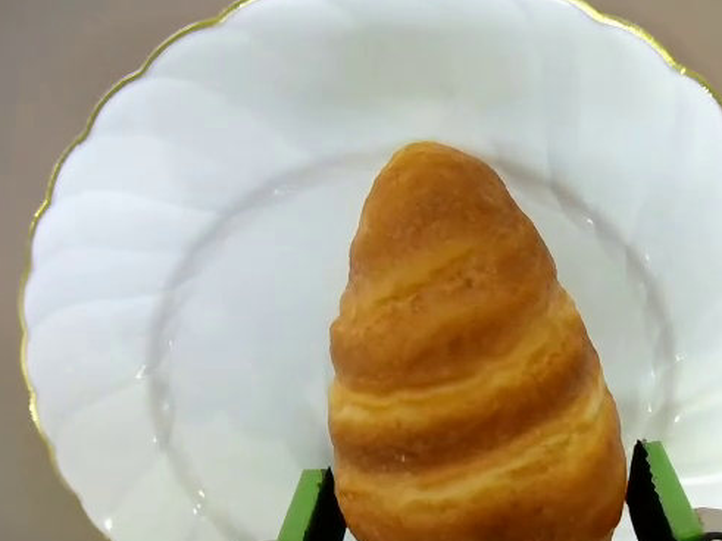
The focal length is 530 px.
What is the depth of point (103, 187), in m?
0.10
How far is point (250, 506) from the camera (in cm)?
15.0
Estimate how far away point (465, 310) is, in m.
0.10
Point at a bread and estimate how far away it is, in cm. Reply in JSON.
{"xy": [469, 388], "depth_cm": 9.9}
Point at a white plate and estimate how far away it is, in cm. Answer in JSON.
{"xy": [146, 332], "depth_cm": 12.1}
